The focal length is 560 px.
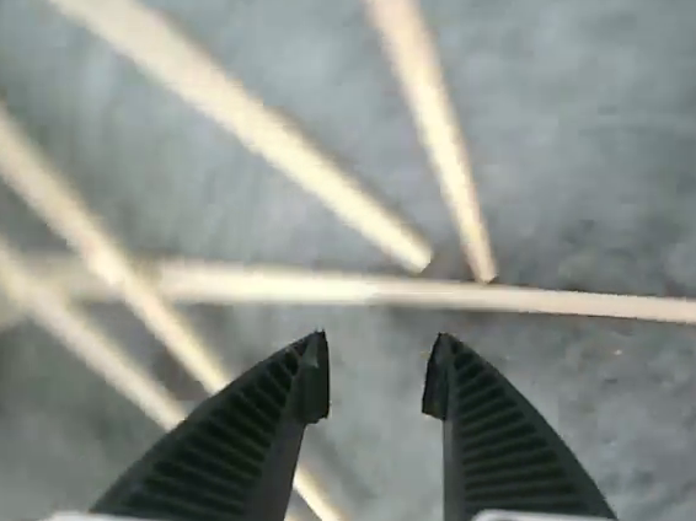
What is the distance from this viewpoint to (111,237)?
15.3 cm

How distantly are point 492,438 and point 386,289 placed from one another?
2.48 inches

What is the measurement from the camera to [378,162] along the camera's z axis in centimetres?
14.4

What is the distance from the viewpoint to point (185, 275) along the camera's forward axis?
154 mm

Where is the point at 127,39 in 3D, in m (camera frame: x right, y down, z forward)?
(-0.055, -0.055, 0.139)

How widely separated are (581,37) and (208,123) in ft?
0.310

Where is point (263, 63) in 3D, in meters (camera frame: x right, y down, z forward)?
(-0.021, -0.049, 0.139)

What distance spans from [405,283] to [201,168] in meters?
0.062

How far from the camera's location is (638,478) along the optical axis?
16.6 centimetres

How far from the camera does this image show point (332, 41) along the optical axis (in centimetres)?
13.7

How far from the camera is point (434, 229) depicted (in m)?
0.148

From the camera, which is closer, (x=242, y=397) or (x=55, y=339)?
(x=242, y=397)

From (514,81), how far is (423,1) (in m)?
0.029

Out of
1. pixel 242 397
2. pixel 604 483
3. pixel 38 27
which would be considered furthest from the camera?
pixel 604 483

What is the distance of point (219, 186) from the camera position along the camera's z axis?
0.483ft

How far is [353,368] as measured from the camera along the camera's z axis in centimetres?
15.9

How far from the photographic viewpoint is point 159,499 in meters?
0.082

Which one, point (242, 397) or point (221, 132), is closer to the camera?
point (242, 397)

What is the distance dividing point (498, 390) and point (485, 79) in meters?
0.076

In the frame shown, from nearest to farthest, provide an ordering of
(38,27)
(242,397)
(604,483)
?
(242,397)
(38,27)
(604,483)

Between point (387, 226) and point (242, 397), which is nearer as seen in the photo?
point (242, 397)

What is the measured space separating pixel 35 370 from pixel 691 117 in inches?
7.49

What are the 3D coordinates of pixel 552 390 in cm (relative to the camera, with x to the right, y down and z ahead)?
(5.8, 3.7, 15.9)
